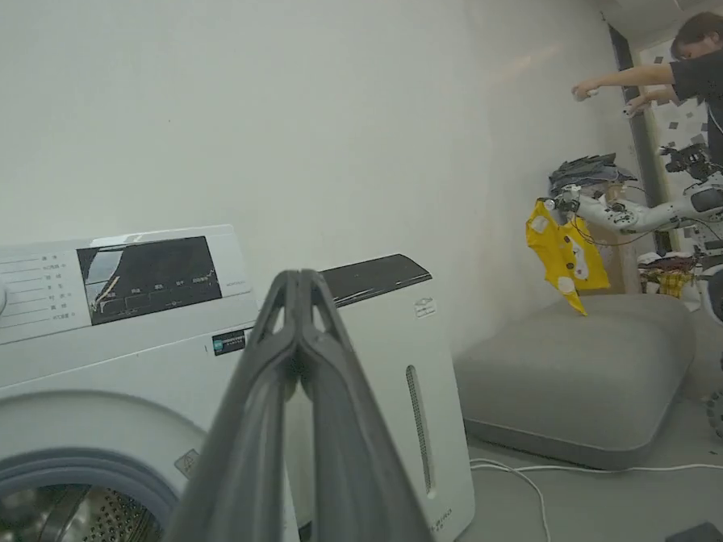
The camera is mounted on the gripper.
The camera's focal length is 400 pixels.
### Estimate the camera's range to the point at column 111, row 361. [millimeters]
385 mm

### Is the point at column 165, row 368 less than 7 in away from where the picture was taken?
no

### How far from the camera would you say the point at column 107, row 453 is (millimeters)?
382 mm

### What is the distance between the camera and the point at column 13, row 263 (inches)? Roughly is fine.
13 in

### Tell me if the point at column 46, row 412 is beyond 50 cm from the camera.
no

